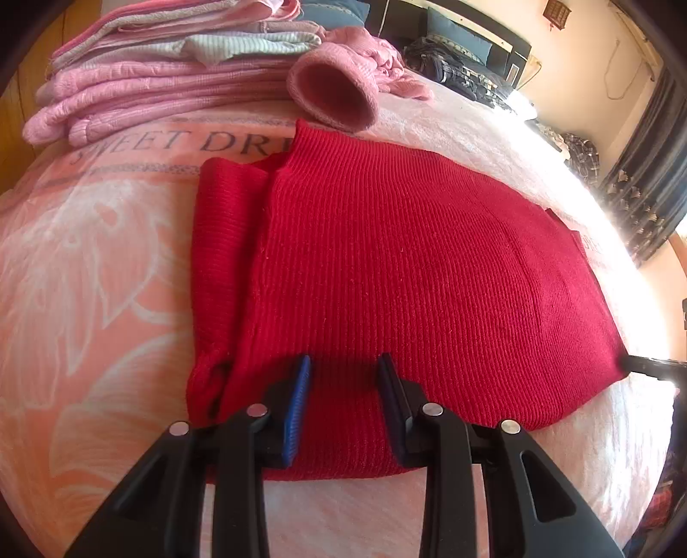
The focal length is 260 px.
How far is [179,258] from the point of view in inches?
5.54

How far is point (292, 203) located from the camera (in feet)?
0.536

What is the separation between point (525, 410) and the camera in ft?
0.408

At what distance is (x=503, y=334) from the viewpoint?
146 mm

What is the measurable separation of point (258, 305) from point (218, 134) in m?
0.212

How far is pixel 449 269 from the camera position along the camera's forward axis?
0.161 meters

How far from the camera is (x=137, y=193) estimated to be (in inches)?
6.07

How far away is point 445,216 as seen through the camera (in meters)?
0.188

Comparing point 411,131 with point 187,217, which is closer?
point 187,217

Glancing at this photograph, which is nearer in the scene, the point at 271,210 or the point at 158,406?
the point at 158,406

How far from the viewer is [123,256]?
127mm

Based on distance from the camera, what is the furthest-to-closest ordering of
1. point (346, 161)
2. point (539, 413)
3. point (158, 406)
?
point (346, 161) → point (539, 413) → point (158, 406)

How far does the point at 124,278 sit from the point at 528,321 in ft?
0.900

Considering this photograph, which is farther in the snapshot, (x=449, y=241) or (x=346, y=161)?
(x=346, y=161)

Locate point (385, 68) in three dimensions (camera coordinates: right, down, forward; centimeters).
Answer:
(10.8, -56.5, 48.3)

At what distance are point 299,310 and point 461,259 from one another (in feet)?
0.375

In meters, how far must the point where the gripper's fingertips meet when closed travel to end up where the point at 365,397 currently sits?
0.024

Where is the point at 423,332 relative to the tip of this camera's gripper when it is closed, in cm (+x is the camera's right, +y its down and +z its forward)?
(4.4, -1.3, 0.6)

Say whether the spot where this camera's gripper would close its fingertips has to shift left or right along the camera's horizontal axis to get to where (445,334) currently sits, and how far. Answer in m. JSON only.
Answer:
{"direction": "right", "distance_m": 0.058}

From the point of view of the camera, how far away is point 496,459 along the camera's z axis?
0.201 ft

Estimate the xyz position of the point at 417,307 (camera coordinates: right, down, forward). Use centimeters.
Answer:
(4.2, 0.9, 14.3)

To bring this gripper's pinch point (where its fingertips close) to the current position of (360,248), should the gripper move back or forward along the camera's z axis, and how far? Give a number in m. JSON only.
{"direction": "forward", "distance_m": 0.025}

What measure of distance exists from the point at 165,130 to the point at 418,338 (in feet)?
1.066

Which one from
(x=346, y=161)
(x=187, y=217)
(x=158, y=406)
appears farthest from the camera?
(x=346, y=161)

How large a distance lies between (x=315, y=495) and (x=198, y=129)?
1.080 feet

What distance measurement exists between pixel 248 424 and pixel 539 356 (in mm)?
187

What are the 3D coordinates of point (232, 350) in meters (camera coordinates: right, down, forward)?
(-0.051, 0.027, 0.112)
